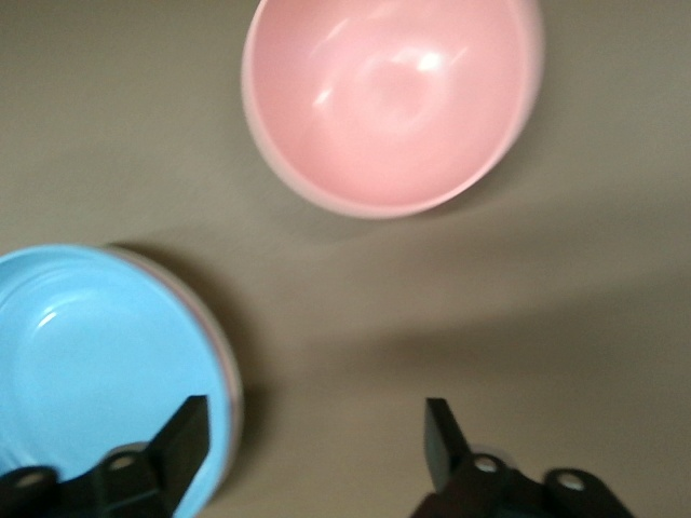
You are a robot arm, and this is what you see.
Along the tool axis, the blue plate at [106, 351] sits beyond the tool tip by 11.2 cm.
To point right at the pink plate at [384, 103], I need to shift 3.3 cm right and 14.1 cm up.
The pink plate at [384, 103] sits 24.1 cm from the camera.
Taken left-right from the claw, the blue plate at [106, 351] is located 14.9 cm left.
